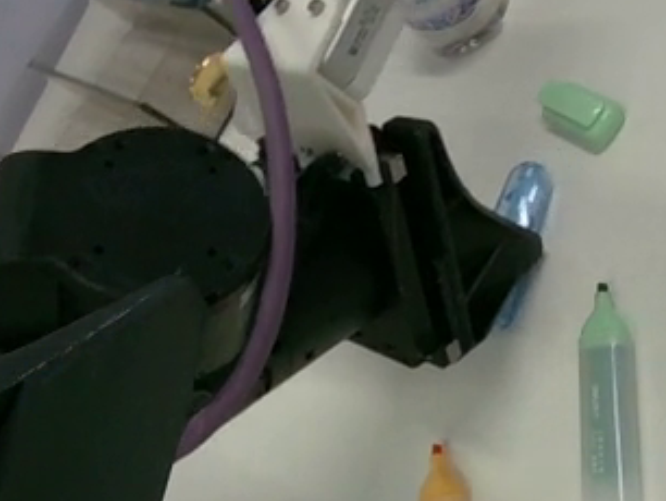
Query: Relative to the camera, is pixel column 175, row 371 farther off than pixel column 268, row 212? Answer yes or no.
Result: No
Query: Of pixel column 593, row 443 and pixel column 227, row 371, which sits deeper in the scene? Reply in plain English.
Result: Pixel column 593, row 443, it's more distant.
Query: does pixel column 29, row 77 sit further than 1800mm away from the lens
Answer yes or no.
Result: No
Query: Find the distance between pixel column 512, row 382 and the camera. Reply in plain English.
Result: Its depth is about 389mm.
Query: How far is pixel column 549, row 16 from where the picture was taken? Reply in plain English.
Result: It's roughly 459mm from the lens.
Query: how far between pixel column 227, row 371 and pixel column 549, row 16
Reply in plain English.
Result: Roughly 296mm in a straight line.
